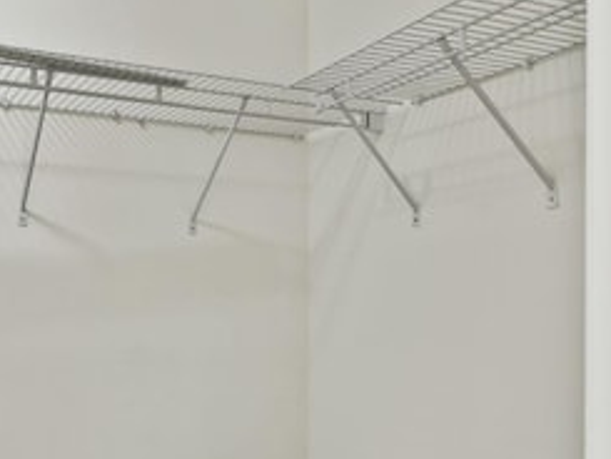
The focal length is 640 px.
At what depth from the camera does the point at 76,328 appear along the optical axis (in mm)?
1633

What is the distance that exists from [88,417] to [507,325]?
1042 millimetres

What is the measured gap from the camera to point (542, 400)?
1.51 m

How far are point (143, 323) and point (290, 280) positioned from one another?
20.6 inches

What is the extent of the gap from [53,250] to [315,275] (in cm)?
85

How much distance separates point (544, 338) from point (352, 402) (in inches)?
23.4

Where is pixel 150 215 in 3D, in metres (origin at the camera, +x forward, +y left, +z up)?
(1.82, 0.45, 0.04)

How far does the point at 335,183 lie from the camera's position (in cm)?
207

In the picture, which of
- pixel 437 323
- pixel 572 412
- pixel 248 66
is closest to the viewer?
pixel 572 412

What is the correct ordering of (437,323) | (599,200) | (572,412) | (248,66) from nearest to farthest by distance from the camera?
(599,200) → (572,412) → (437,323) → (248,66)

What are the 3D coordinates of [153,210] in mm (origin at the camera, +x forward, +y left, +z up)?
(1828, 444, 54)

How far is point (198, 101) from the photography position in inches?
76.0

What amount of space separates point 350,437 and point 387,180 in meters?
0.73

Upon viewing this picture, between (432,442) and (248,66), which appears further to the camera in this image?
(248,66)

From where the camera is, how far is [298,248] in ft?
6.96

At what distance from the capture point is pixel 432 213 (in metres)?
1.78

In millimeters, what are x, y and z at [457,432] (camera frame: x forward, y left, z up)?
(1649, -341, -497)

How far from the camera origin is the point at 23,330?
1544 mm

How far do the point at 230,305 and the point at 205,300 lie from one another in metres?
0.09

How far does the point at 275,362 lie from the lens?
201cm

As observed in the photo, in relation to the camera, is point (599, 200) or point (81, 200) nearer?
point (599, 200)

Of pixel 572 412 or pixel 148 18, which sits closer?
pixel 572 412

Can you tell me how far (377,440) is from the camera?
183 centimetres
